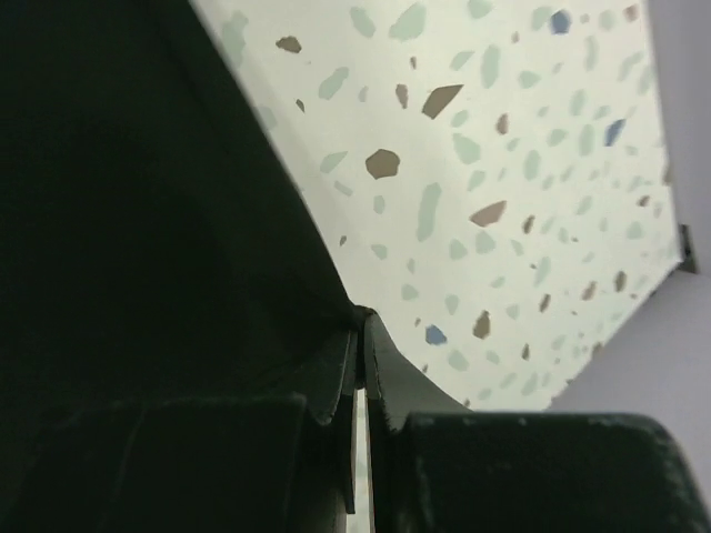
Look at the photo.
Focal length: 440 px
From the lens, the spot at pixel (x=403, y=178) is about 22 centimeters away.
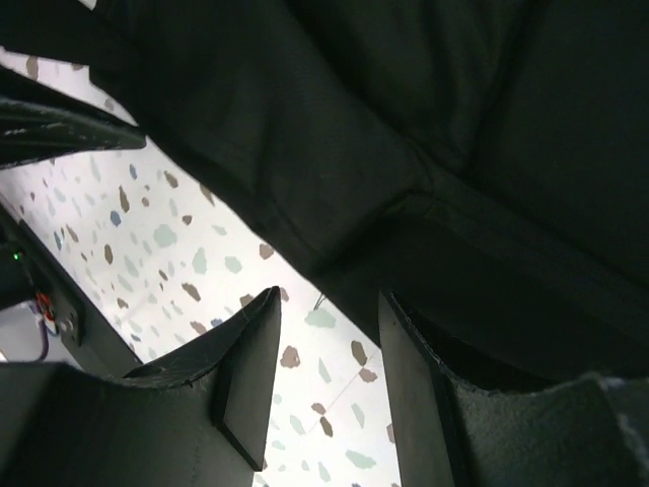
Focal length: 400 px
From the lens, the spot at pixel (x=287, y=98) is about 16 centimeters away.
